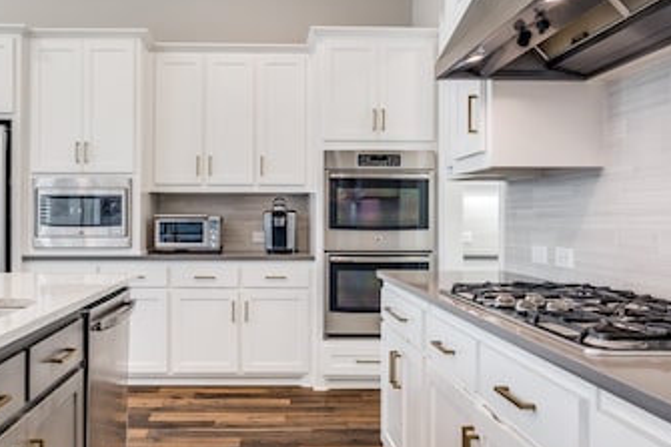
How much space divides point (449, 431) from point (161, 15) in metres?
4.04

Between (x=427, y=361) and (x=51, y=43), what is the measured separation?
11.1 ft

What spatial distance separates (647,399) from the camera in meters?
0.92

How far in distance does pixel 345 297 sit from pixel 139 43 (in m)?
2.28

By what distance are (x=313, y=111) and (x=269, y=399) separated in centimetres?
200

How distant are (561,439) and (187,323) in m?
3.15

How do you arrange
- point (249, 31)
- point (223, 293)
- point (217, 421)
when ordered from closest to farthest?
point (217, 421)
point (223, 293)
point (249, 31)

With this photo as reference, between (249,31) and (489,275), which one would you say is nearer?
(489,275)

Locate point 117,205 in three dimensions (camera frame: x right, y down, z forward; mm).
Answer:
(-1525, -125, 3952)

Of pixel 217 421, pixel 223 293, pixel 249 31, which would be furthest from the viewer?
pixel 249 31

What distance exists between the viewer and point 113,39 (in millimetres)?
3980

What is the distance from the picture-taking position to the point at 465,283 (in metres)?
2.27

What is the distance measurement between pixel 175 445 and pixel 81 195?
1884 mm

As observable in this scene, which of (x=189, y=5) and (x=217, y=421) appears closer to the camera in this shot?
(x=217, y=421)

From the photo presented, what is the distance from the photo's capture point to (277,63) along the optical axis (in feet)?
14.0

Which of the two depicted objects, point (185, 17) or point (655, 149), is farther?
point (185, 17)

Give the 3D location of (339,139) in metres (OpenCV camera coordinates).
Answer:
(0.01, -0.58, 4.11)

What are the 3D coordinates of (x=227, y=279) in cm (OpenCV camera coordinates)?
(-76, 39, 403)

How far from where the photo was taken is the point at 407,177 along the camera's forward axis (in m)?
4.14

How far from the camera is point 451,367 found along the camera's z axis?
1.86 metres

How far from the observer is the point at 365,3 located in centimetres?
486

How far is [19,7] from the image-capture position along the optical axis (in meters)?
4.53

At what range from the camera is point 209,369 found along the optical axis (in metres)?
4.01
